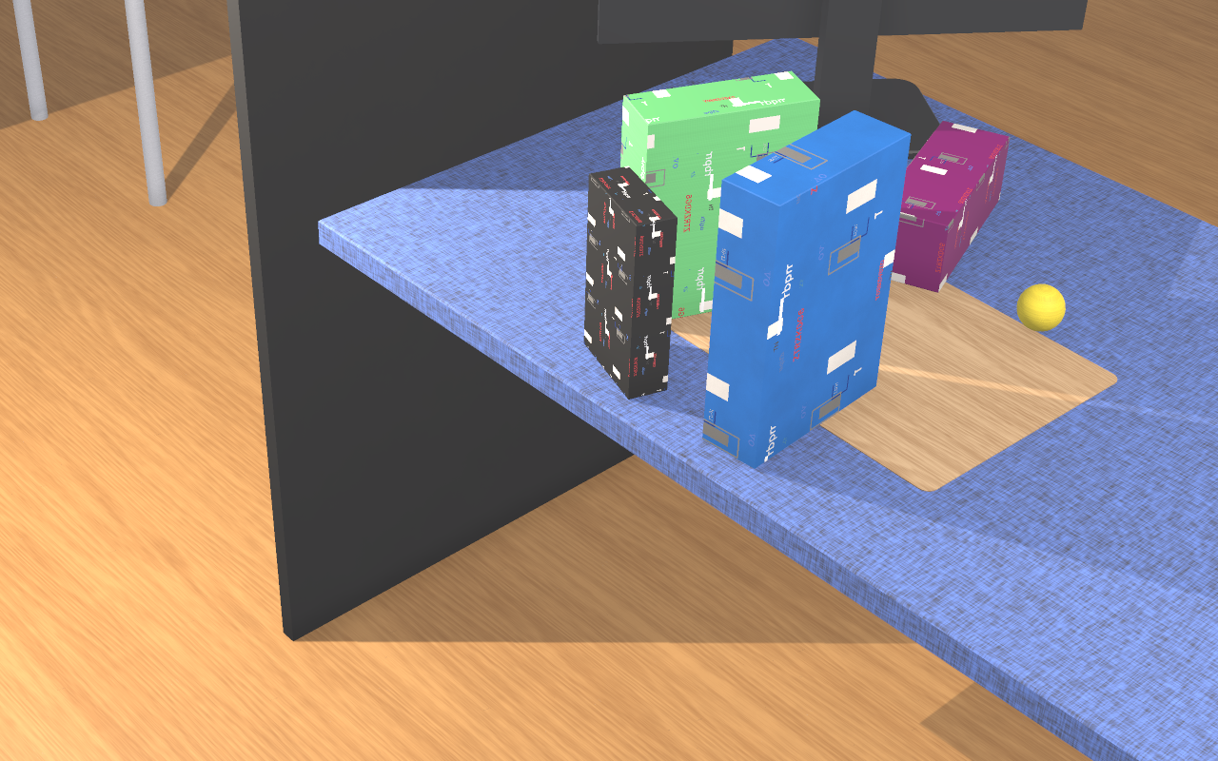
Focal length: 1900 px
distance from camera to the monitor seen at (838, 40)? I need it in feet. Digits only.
6.4
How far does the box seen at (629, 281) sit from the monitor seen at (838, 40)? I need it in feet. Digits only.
1.7
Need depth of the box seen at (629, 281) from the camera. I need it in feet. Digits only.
5.1
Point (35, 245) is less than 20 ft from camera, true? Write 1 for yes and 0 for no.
1
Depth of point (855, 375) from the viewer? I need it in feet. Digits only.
5.2
